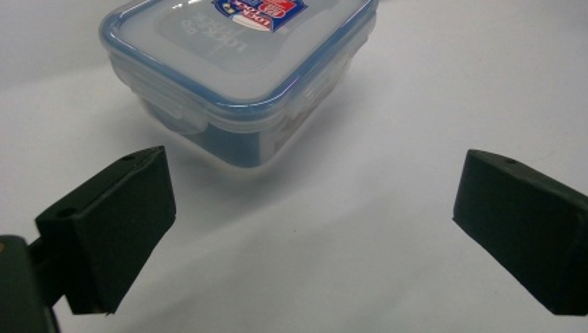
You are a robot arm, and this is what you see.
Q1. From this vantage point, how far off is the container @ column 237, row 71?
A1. 0.117 meters

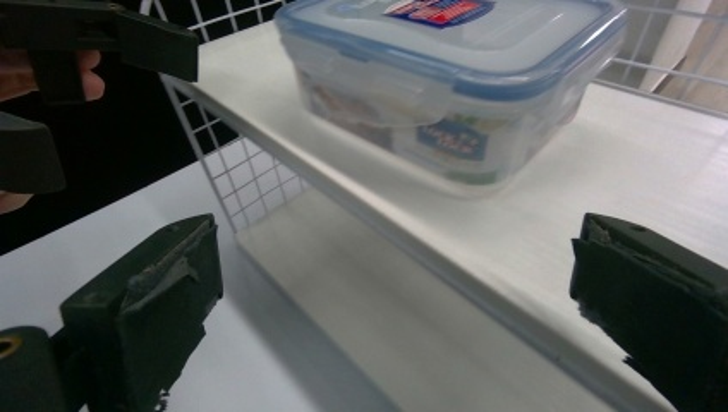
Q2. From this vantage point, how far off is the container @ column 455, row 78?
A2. 0.119 meters

